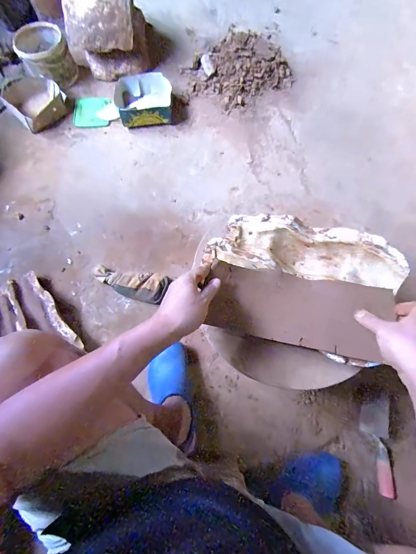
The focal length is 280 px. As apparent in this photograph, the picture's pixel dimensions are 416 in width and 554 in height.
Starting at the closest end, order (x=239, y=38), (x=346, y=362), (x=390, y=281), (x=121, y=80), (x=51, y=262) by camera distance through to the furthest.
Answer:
(x=346, y=362), (x=390, y=281), (x=51, y=262), (x=121, y=80), (x=239, y=38)

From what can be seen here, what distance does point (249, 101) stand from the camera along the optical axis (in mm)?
1038

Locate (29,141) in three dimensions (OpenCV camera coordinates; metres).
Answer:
(-0.636, -0.482, 0.978)

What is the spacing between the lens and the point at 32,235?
34.38 inches

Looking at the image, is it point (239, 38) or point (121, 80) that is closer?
point (121, 80)

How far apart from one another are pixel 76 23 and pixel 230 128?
2.091 feet

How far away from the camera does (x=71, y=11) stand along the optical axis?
93.1cm

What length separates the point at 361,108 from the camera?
1068mm

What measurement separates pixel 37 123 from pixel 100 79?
29.5cm

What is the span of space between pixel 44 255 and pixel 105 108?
0.595 m

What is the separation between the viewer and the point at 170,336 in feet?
1.225

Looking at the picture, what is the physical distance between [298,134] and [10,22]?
50.00 inches

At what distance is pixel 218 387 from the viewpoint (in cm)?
74.4

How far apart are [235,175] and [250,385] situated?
67.8cm

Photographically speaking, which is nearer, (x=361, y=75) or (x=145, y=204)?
(x=145, y=204)

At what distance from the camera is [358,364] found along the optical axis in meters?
0.457

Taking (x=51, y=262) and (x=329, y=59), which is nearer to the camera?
(x=51, y=262)

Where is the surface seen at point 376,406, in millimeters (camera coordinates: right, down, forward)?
(430, 333, 703)

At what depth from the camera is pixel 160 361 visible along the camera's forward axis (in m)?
0.694

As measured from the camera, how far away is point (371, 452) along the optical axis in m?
0.679

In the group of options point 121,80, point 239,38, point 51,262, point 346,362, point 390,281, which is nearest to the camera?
point 346,362

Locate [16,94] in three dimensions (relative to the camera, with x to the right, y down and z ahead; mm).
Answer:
(-708, -673, 1014)

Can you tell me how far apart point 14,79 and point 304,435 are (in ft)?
5.001
